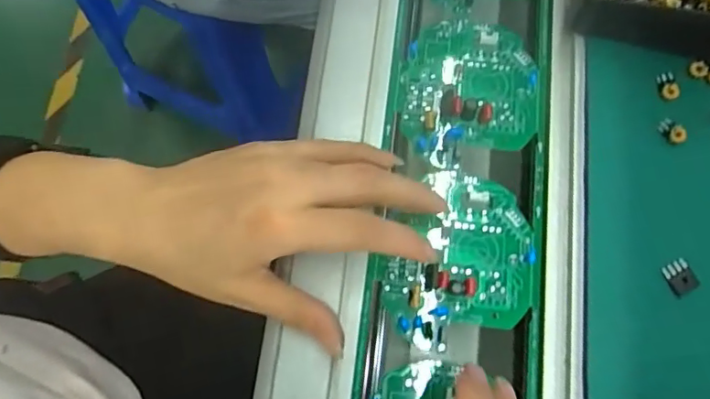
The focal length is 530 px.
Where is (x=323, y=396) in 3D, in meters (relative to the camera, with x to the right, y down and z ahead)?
(-0.016, 0.100, 0.266)

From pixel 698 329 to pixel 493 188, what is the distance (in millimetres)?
123

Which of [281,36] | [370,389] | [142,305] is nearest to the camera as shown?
[370,389]

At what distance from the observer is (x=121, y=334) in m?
0.496

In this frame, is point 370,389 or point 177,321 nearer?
point 370,389

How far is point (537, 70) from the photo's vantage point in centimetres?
32.0

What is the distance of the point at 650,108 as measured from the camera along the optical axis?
0.306 m

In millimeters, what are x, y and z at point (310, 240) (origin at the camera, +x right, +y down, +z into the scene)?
(-20, 19, 242)

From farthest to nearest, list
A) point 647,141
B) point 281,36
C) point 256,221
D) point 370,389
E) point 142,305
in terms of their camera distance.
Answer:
point 281,36 → point 142,305 → point 647,141 → point 370,389 → point 256,221

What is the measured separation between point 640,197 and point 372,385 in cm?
18.1

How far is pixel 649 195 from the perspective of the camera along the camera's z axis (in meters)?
0.295

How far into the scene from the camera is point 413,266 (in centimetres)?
29.2

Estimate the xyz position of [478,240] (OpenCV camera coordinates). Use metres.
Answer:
(0.069, 0.023, 0.295)

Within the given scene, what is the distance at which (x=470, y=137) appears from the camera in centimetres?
31.1

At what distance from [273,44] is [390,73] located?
79.9cm

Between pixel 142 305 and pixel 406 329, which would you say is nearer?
pixel 406 329

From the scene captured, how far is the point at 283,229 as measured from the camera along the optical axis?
23.9 centimetres

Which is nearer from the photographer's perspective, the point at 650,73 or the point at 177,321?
the point at 650,73

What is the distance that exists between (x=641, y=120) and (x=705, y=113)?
35mm

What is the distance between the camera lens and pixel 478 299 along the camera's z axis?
0.286 m

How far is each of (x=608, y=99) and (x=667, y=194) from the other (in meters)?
0.064

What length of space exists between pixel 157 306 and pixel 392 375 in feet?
1.020

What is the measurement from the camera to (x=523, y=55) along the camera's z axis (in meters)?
0.325
